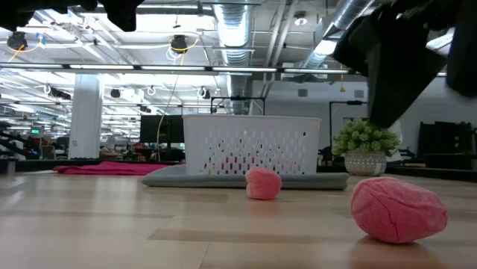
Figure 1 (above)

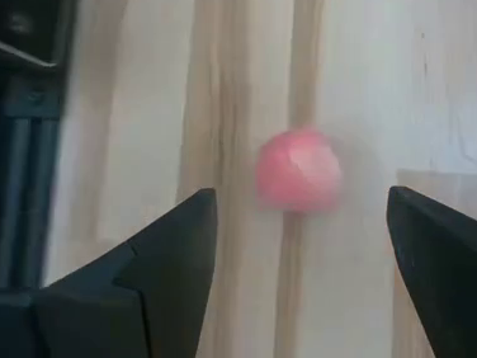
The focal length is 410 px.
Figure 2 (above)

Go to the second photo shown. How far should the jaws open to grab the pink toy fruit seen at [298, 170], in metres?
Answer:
Around 0.030 meters
